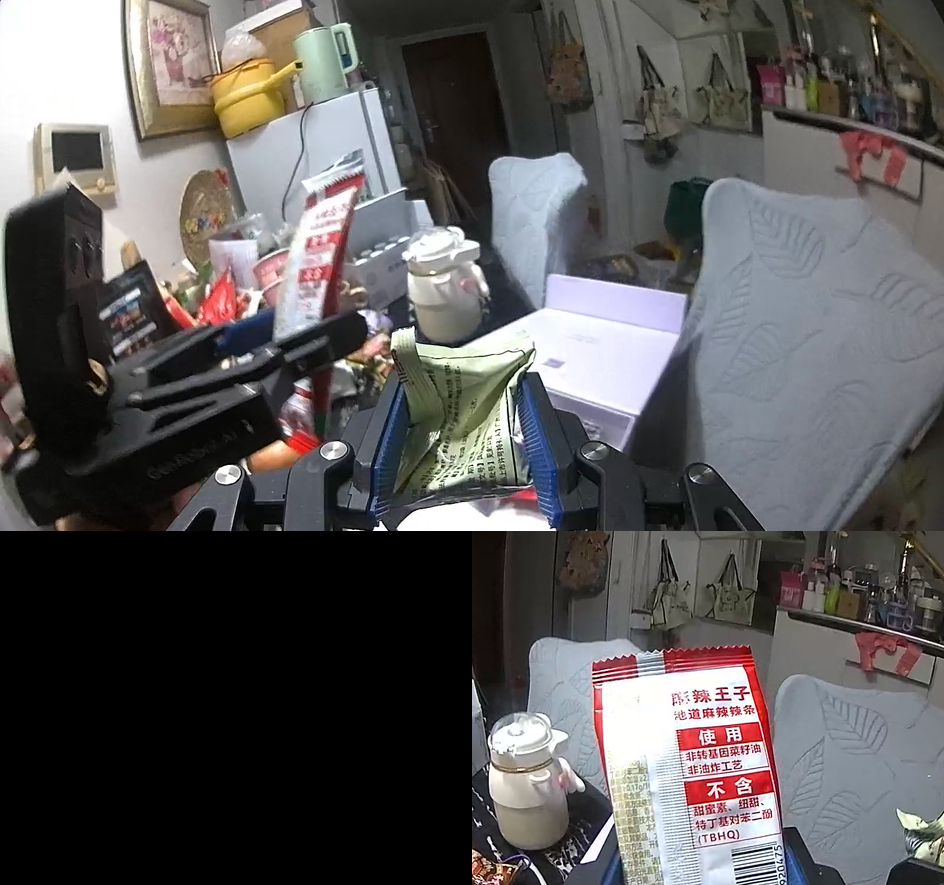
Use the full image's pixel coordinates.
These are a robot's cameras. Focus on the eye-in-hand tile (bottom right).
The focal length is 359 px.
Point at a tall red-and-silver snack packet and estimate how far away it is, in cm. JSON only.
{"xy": [703, 841], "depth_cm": 10.1}
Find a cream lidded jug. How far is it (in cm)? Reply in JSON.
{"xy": [528, 789], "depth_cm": 36.3}
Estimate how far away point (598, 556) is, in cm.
183.9
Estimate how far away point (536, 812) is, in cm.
37.9
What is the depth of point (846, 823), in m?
0.523
